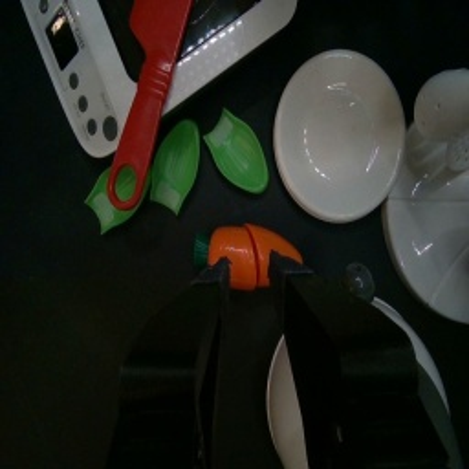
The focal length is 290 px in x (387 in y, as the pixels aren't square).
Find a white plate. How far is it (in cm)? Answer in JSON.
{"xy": [339, 130], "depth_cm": 21.9}
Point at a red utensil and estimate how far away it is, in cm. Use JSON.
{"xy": [158, 24], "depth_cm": 20.3}
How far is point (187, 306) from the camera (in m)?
0.095
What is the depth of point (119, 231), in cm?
24.4
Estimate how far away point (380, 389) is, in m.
0.072
